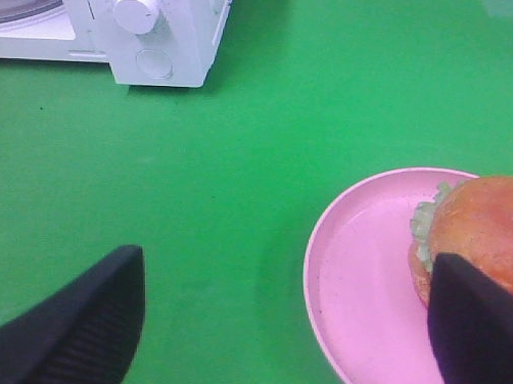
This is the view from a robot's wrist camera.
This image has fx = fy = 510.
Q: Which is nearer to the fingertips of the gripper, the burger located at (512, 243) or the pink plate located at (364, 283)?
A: burger
